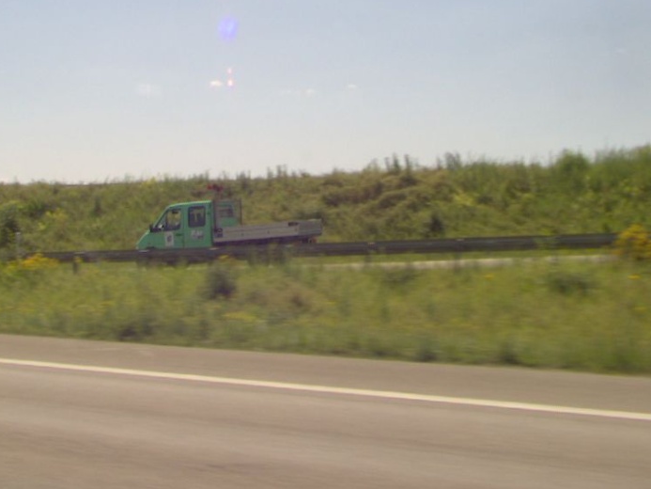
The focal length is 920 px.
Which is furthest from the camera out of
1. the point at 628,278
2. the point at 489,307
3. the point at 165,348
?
the point at 628,278

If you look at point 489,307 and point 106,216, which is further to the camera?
point 106,216

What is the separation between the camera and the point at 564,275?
1808 centimetres

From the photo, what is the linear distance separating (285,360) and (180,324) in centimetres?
312

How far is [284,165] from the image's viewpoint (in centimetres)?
3934

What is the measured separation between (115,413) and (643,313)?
8.28m

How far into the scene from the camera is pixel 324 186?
38036 mm

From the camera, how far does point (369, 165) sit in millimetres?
39005

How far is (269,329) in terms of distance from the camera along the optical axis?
14311 mm

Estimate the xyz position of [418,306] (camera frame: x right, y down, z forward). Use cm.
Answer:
(175, 114, 1813)

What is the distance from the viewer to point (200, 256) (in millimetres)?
22870

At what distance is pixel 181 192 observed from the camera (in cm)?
4034

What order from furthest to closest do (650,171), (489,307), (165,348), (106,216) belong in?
(106,216)
(650,171)
(489,307)
(165,348)

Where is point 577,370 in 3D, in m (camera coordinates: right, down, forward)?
(3.08, 1.49, 11.83)

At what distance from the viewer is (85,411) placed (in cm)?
828

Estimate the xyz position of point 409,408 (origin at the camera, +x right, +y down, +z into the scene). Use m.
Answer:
(0.76, 1.49, 8.87)

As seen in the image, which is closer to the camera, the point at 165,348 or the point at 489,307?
the point at 165,348

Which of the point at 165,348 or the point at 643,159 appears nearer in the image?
the point at 165,348

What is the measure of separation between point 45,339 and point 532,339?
7.76m

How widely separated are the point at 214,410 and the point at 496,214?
2620 cm

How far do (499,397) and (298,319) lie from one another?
27.1ft

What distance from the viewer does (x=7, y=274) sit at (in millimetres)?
23089

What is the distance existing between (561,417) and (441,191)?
88.8ft
